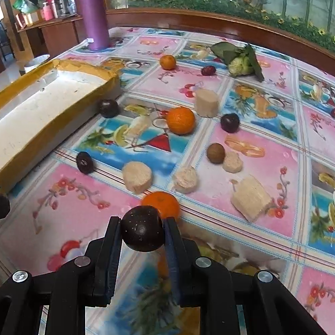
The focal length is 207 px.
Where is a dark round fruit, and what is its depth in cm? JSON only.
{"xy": [143, 229], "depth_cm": 10.9}
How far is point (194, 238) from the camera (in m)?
0.17
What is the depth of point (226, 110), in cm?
27.5
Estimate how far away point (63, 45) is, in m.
1.38
